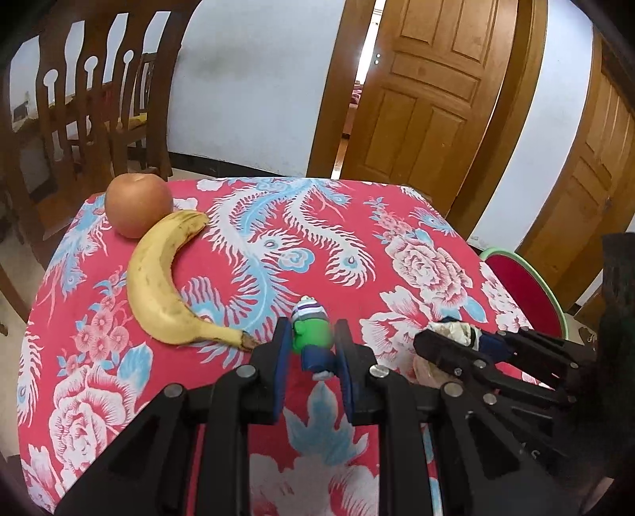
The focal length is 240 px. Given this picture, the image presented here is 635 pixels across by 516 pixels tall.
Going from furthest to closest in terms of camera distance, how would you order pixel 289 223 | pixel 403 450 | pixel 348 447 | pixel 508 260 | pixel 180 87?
pixel 180 87 > pixel 508 260 > pixel 289 223 > pixel 348 447 > pixel 403 450

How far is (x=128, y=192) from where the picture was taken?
168 mm

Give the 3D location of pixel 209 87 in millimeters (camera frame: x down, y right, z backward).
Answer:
(-1013, -607, -1046)

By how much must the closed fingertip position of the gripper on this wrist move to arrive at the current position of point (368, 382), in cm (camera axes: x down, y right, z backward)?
(0.6, 1.9, 5.5)

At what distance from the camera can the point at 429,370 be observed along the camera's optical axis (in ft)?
0.429

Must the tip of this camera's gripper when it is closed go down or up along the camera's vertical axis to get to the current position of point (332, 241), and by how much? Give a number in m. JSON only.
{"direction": "up", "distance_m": 0.057}

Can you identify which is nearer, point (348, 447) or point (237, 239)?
point (348, 447)

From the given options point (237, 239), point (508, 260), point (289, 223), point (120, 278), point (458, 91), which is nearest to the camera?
point (120, 278)

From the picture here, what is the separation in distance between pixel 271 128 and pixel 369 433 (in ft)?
4.431

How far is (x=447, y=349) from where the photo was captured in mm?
118

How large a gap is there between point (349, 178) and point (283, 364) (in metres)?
1.680

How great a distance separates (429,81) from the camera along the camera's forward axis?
38.84 inches

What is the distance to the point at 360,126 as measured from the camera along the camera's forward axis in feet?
4.551

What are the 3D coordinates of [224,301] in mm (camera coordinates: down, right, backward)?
(30, -69, -178)

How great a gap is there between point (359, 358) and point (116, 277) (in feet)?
0.695

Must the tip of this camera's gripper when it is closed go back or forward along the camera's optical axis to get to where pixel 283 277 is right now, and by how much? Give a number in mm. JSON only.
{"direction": "forward", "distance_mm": 79}

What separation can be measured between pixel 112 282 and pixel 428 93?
1553mm

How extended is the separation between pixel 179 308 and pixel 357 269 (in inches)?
6.43

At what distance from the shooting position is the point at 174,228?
18.3 centimetres

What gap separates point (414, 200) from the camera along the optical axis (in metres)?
0.401

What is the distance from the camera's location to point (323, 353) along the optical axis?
0.336 feet

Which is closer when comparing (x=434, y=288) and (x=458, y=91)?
(x=434, y=288)

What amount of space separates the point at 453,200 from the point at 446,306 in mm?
1341

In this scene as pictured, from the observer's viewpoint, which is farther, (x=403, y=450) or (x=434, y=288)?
(x=434, y=288)

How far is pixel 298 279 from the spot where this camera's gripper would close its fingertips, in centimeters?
8.4

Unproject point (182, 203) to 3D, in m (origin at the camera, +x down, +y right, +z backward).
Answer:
(-0.072, -0.161, -0.261)

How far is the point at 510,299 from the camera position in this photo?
0.829ft
